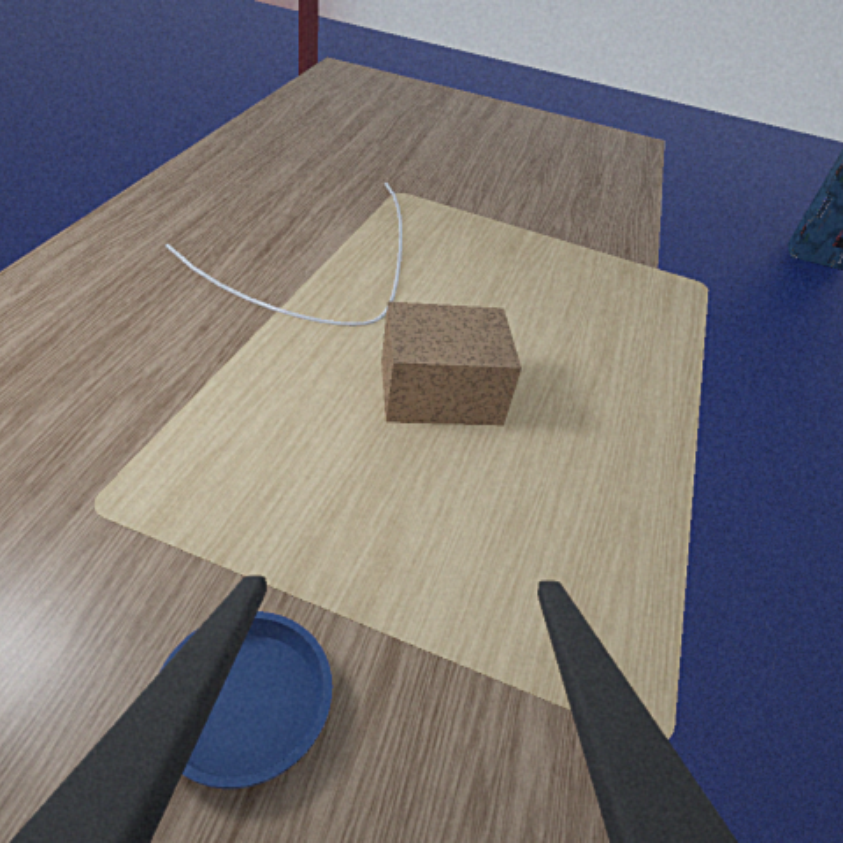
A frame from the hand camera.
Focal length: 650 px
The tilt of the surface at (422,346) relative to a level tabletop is 0°.
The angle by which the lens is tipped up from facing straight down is 46°.
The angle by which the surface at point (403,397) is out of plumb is 0°.
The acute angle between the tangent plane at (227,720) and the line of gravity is 90°.
